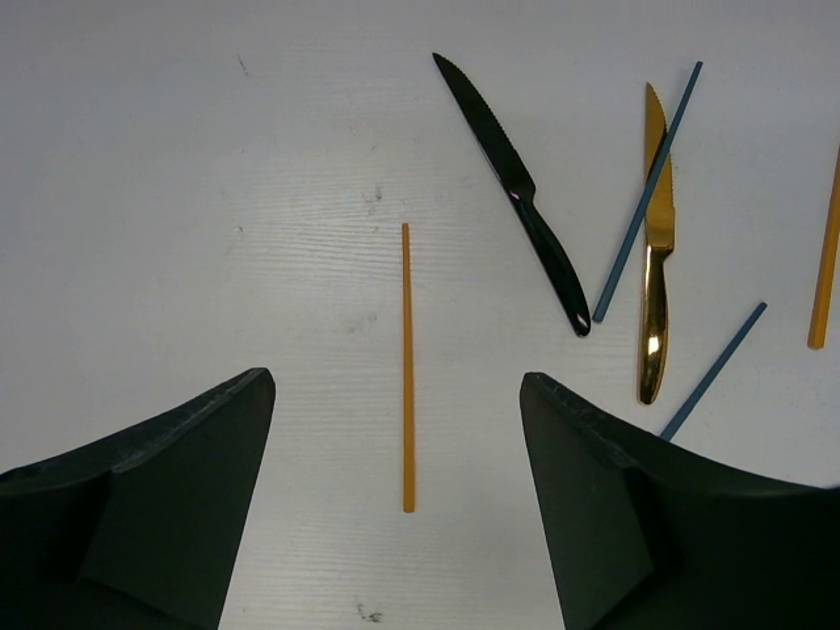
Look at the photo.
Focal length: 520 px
### Moving from the black knife located at (508,167) to the gold knife located at (660,210), does the horizontal pixel coordinate increase?
yes

### If I put my fingers on the right side of the gold knife located at (660,210), from the camera's view, are they between the gold knife located at (660,210) and the black knife located at (508,167)?
no

